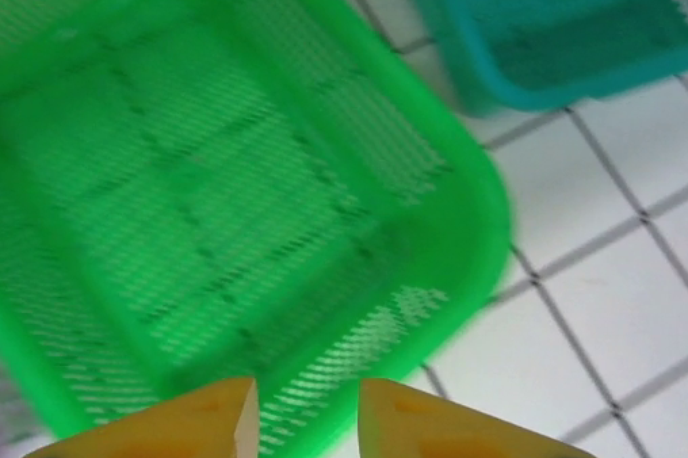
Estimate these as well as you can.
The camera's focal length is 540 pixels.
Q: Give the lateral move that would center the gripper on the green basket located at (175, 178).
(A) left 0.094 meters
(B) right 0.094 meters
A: A
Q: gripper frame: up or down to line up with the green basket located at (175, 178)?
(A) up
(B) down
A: B
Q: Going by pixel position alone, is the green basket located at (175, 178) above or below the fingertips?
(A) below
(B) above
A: B
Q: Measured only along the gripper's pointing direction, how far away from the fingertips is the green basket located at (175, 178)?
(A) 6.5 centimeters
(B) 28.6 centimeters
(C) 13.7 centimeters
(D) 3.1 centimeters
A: B
